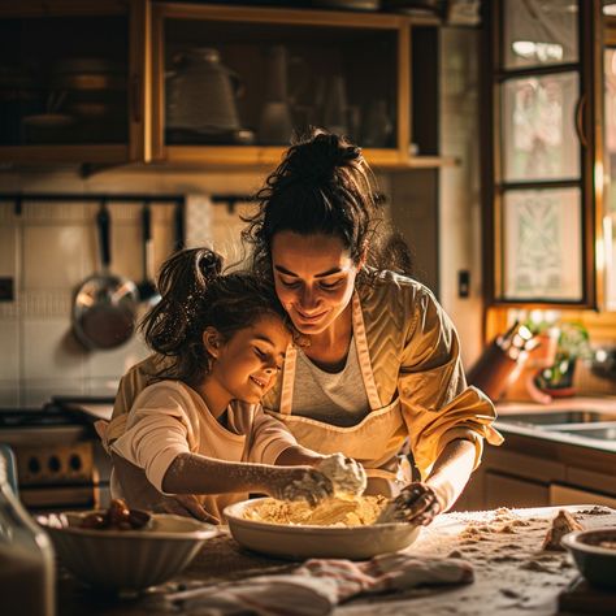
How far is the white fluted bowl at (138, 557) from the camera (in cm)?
150.9
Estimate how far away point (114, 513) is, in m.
1.60
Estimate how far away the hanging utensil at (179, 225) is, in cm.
412.9
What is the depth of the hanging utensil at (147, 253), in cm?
405.9
